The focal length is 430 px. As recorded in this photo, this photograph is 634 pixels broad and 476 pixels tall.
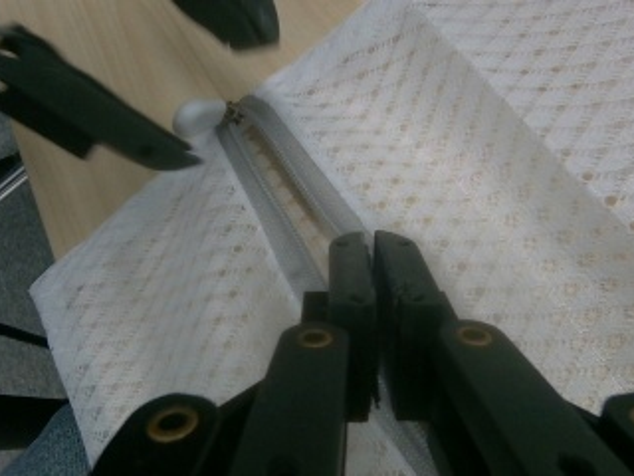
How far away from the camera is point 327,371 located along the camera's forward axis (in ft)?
0.198

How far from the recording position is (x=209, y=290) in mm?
129

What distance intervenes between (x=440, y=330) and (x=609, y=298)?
0.188ft

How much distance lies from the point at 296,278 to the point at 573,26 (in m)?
0.103

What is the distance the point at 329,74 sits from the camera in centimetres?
13.7

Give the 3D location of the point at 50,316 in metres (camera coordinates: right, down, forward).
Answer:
(-0.089, 0.026, 0.145)

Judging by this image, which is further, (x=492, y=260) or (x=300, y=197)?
(x=300, y=197)

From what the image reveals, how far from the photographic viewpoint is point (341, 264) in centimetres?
8.7

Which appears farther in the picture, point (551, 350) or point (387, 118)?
point (387, 118)

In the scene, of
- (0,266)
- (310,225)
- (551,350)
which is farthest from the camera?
(0,266)

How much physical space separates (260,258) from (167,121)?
66mm

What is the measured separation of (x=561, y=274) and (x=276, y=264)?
74 mm

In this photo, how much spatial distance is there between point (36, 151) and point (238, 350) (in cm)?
11.9

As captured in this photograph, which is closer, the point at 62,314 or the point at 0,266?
the point at 62,314

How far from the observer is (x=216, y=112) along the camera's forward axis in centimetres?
14.0

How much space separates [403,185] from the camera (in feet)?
0.394

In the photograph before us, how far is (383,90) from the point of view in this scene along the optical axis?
129 millimetres

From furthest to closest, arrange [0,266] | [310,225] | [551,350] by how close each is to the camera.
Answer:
[0,266], [310,225], [551,350]

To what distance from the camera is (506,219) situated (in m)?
0.109

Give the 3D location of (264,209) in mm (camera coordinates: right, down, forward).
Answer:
(-16, -9, 130)

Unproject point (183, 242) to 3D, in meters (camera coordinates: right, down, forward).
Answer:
(-0.042, 0.002, 0.137)

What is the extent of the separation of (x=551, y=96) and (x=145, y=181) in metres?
0.128

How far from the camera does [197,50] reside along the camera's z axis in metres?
0.159
